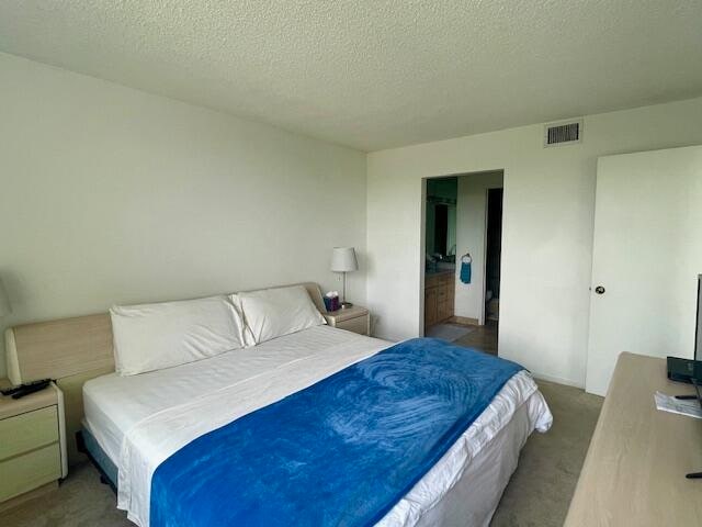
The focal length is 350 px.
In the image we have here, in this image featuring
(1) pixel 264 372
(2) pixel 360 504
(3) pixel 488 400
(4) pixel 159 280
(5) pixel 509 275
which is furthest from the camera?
(5) pixel 509 275

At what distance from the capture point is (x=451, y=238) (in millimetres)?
6266

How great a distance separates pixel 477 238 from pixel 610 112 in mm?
2571

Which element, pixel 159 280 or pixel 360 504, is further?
pixel 159 280

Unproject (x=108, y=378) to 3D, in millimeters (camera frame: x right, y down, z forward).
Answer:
(-1503, 709, 2170)

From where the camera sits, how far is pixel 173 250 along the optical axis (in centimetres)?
278

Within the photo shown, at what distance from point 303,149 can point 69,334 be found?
2.59 metres

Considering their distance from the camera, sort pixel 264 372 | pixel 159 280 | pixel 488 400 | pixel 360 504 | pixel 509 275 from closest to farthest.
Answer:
pixel 360 504 → pixel 488 400 → pixel 264 372 → pixel 159 280 → pixel 509 275

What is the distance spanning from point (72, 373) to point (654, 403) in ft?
9.90

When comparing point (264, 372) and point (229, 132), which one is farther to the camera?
point (229, 132)

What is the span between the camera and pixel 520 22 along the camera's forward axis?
5.63 ft

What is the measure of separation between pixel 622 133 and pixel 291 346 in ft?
10.7

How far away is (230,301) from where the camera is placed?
2928 mm

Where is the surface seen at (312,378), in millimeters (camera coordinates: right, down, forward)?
(-232, 682, 2086)

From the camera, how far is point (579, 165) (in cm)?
316

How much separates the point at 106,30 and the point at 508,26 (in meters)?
2.03

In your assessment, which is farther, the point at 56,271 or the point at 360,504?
the point at 56,271

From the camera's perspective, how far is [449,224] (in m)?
6.26

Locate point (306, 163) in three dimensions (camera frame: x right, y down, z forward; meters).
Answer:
(-0.48, -1.09, 3.79)

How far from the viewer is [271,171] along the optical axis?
3.44 meters

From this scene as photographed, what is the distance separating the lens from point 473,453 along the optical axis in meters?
1.49

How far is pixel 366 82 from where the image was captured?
2396 mm

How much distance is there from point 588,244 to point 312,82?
2.75m
